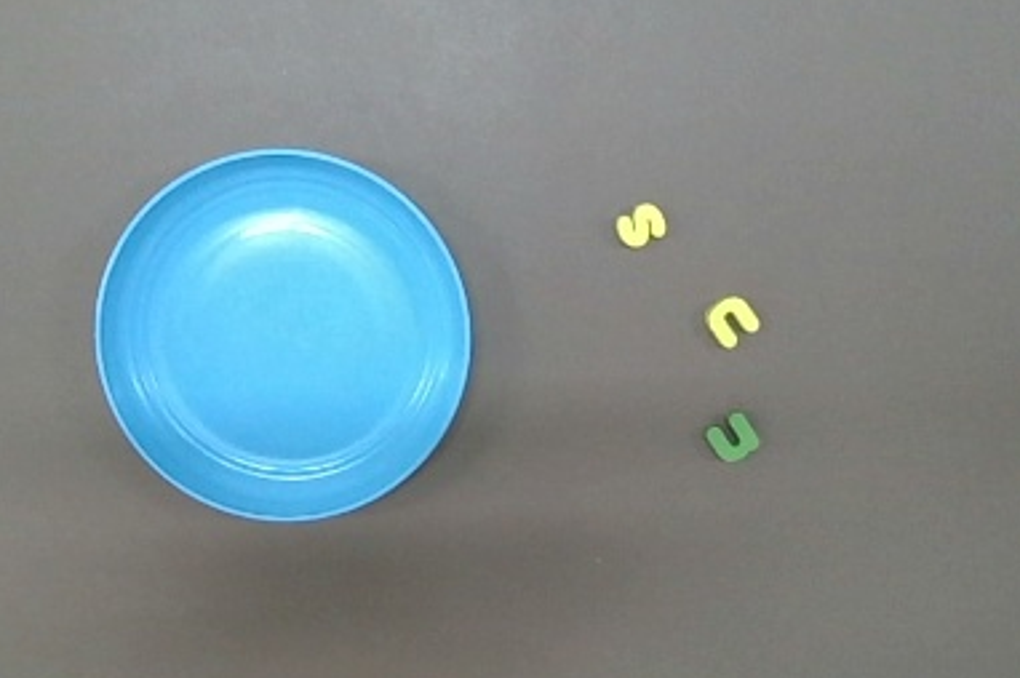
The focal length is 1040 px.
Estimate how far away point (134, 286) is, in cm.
55.3
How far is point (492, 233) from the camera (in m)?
0.557
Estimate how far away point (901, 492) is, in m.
0.570
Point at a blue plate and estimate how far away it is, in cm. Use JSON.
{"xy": [281, 316], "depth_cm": 56.2}
